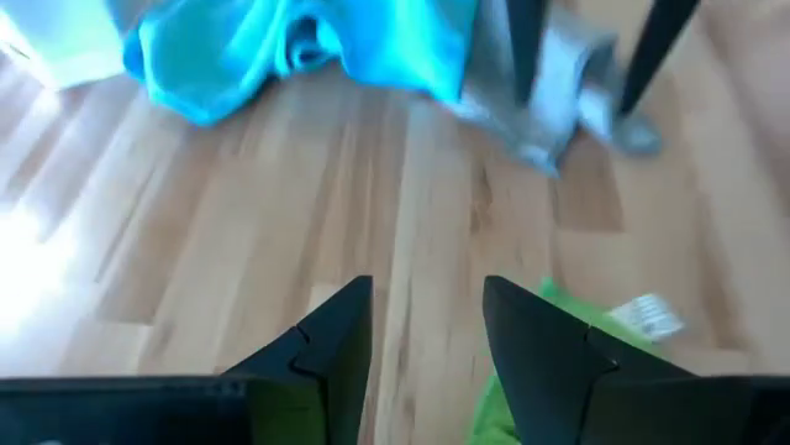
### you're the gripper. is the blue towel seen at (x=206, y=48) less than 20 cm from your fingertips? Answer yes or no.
no

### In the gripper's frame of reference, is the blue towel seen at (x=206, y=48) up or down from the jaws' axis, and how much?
up by 8.0 cm

